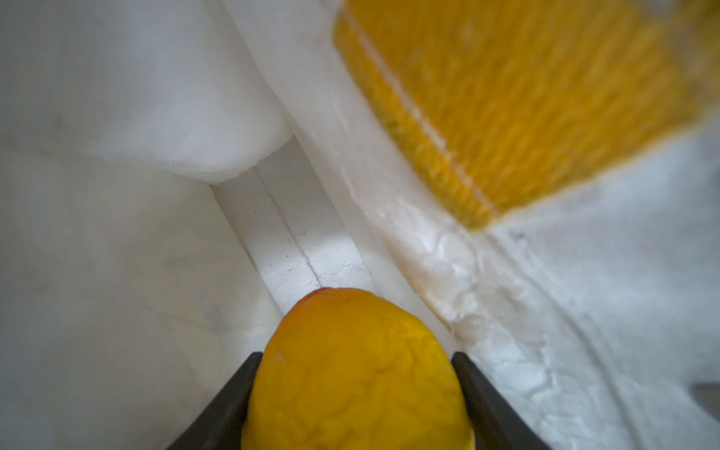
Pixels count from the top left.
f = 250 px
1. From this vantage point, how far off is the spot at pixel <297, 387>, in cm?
6.3 centimetres
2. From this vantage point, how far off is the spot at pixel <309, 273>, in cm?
22.8 centimetres
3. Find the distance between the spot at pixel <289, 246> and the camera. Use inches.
8.9 inches
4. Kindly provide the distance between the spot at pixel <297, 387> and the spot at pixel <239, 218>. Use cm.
18.4 centimetres
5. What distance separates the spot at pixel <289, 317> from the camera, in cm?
7.9 centimetres
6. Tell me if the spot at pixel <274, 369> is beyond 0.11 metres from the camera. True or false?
false
